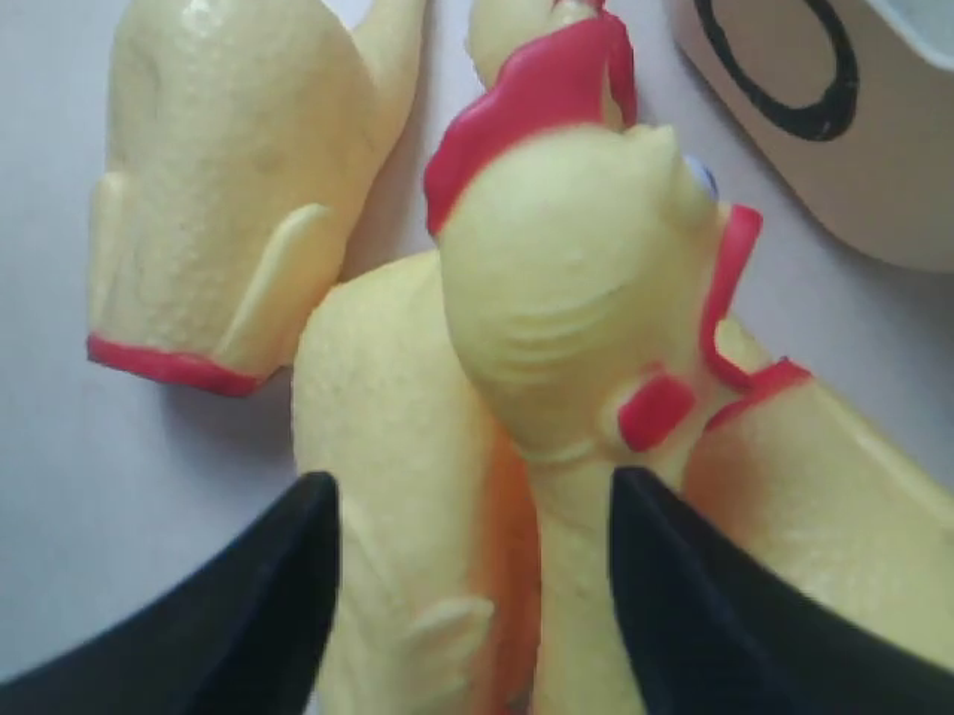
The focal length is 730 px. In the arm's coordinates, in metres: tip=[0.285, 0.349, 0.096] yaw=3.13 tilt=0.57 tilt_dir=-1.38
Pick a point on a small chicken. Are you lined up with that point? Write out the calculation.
Small chicken: pixel (260, 115)
Spot straight below the gripper: (493, 508)
Error right in the picture ≈ -0.063 m
Error up in the picture ≈ 0.099 m
Picture right, in the arm's axes = (cos(yaw), sin(yaw)) = (cos(3.13), sin(3.13)) = (-1.000, 0.012)
Picture up, in the arm's axes = (-sin(yaw), cos(yaw)) = (-0.012, -1.000)
Move = error right * picture right + error up * picture up = -0.063 * (-1.000, 0.012) + 0.099 * (-0.012, -1.000) = (0.062, -0.100) m
New position = tip + move = (0.285, 0.349) + (0.062, -0.100) = (0.347, 0.249) m
Distance to move = sqrt(0.062^2 + (-0.100)^2) = 0.118 m
Lined up (within 0.02 m)? 0.118 >= 0.02, so no
